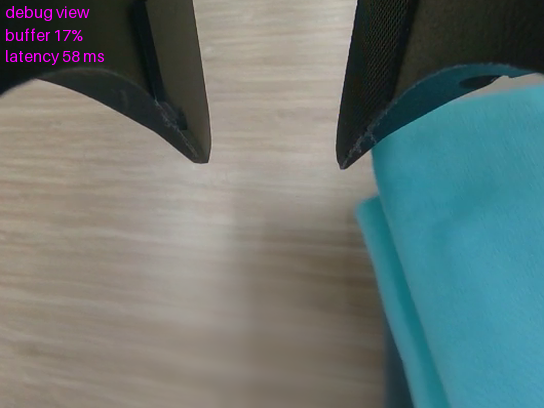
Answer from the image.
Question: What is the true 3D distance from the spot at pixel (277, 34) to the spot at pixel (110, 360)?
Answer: 7.2 inches

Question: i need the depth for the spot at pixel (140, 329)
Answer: 6.5 inches

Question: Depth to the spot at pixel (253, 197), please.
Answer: 7.2 inches

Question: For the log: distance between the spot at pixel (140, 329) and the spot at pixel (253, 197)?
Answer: 2.9 inches

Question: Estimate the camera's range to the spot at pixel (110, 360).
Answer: 6.4 inches

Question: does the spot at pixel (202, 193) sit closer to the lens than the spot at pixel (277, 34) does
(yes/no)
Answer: Yes

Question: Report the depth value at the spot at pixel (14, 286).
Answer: 7.3 inches

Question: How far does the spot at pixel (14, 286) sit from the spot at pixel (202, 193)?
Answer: 3.9 inches

